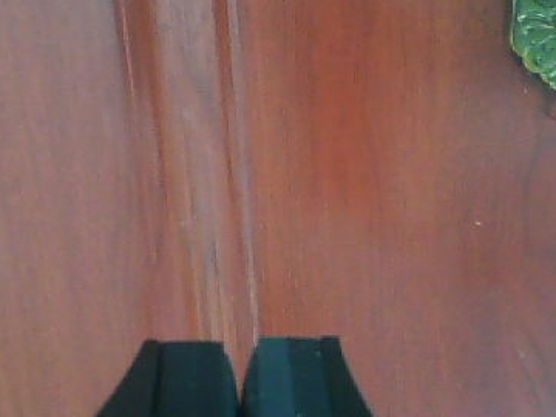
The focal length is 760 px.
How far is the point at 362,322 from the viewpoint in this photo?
472 millimetres

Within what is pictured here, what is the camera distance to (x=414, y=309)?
0.472 m

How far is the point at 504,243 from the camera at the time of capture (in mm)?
458

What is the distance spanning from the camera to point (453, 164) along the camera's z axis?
434 millimetres

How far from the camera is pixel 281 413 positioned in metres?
0.089

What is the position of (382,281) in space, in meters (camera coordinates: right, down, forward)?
(0.062, 0.044, 0.462)

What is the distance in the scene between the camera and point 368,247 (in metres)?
0.450

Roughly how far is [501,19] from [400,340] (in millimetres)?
200

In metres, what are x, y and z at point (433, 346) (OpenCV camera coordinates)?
(0.096, 0.086, 0.484)

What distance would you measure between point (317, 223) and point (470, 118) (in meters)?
0.101

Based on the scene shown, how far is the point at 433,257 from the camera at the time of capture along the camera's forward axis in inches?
18.05

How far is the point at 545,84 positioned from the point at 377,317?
0.543ft

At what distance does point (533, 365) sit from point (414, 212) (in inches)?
5.44

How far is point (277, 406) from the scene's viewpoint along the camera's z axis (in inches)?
3.55

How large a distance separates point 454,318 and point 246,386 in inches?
15.75

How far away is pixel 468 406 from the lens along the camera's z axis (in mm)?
507

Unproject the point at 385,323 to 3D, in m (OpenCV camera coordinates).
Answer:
(0.065, 0.071, 0.474)

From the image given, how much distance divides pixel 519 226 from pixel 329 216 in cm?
11.2
